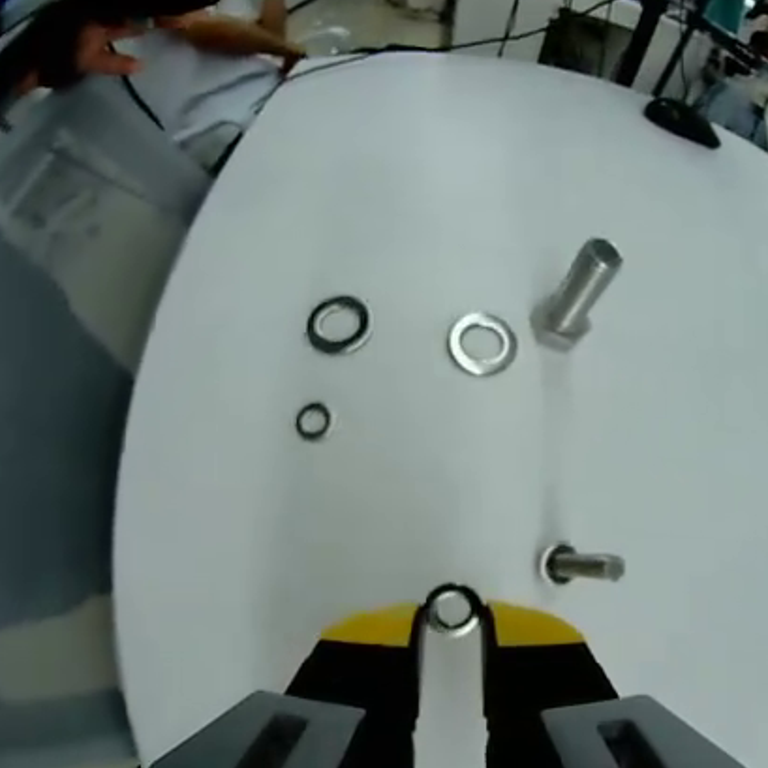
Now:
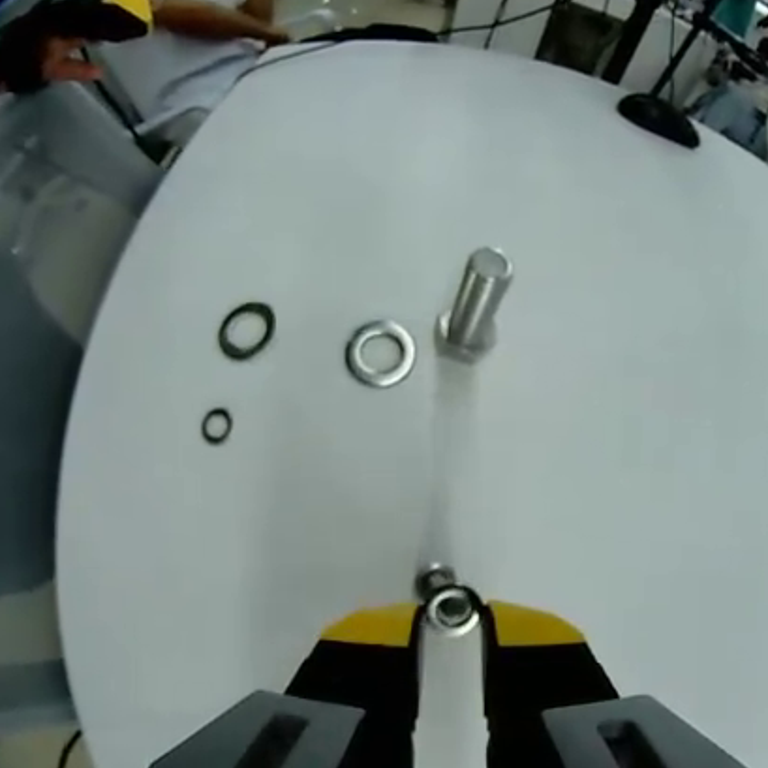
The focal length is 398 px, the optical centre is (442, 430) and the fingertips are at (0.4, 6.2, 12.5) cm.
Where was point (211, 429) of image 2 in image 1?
[306, 424]
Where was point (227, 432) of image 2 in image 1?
[325, 428]
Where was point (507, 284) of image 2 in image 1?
[616, 271]
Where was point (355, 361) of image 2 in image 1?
[455, 351]
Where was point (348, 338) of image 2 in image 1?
[446, 329]
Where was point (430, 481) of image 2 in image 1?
[542, 466]
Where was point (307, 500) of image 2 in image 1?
[419, 493]
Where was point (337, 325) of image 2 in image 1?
[433, 316]
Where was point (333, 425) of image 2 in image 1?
[440, 415]
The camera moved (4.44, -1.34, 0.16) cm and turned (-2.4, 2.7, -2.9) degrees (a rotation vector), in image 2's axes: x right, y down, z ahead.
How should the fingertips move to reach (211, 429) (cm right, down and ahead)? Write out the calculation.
Match in image 1: (306, 424)
Lens distortion: too large to triangulate
Depth by eye ≈ 18.0 cm
Right of the camera ≈ -11.9 cm
Down from the camera ≈ -0.1 cm
Offset = (right, down, depth) - fingertips = (-11.9, -0.1, 18.0) - (0.4, 6.2, 12.5) = (-12.3, -6.3, 5.5) cm
Between the fingers? no
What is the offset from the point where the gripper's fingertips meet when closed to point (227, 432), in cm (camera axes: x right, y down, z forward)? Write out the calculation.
Match in image 1: (325, 428)
Lens distortion: too large to triangulate
Depth by eye ≈ 18.0 cm
Right of the camera ≈ -10.8 cm
Down from the camera ≈ 0.1 cm
Offset = (right, down, depth) - fingertips = (-10.8, 0.1, 18.0) - (0.4, 6.2, 12.5) = (-11.2, -6.1, 5.5) cm
Between the fingers? no
